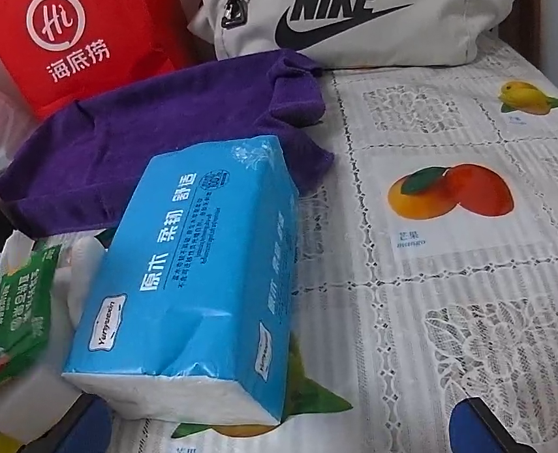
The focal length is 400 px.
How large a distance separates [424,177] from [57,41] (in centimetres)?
44.5

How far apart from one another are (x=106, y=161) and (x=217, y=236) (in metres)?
0.264

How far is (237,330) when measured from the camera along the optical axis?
0.145 meters

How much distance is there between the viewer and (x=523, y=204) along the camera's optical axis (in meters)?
0.225

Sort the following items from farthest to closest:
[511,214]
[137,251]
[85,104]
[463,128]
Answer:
[85,104] > [463,128] > [511,214] > [137,251]

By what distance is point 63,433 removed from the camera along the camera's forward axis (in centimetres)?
7.8

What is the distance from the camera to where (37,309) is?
180 millimetres

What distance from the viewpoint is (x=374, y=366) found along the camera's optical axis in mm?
176

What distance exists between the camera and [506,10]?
1.234 ft

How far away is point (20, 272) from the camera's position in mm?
216

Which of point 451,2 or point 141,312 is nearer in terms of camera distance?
point 141,312

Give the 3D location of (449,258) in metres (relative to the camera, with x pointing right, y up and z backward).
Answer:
(0.095, -0.016, -0.209)

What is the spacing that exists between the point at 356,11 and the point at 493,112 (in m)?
0.168

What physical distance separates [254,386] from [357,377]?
5.6cm

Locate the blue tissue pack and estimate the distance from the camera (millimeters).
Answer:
(200, 284), 160 millimeters

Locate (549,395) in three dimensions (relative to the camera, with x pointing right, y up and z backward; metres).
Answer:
(0.124, -0.072, -0.140)

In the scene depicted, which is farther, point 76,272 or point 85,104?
point 85,104

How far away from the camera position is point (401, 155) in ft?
0.924

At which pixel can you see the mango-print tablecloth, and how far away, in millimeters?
(499, 296), 185 millimeters
